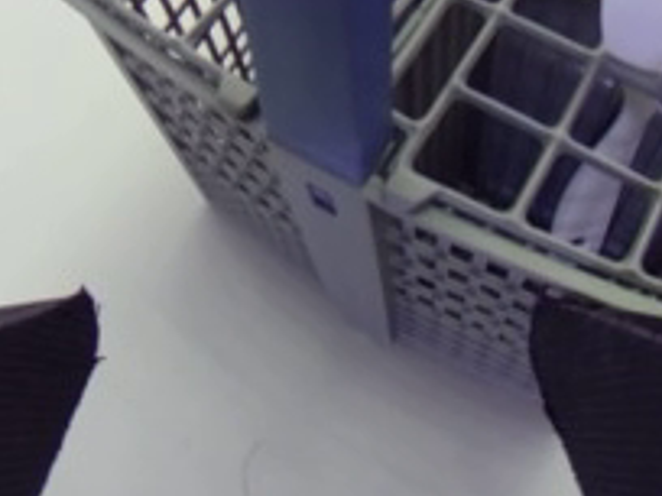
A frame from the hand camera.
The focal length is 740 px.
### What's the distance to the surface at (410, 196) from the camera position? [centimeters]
11.4 centimeters.

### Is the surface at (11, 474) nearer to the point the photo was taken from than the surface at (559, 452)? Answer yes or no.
Yes.

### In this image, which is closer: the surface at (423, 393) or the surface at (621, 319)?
The surface at (621, 319).

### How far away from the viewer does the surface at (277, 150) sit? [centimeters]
12.1 centimeters.

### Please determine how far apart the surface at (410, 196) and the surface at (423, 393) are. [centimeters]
11.8 centimeters.

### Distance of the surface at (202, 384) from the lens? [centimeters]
22.6 centimeters.

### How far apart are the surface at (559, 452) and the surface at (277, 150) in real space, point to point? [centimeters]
13.9 centimeters.

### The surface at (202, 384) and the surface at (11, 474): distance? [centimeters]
14.3 centimeters.

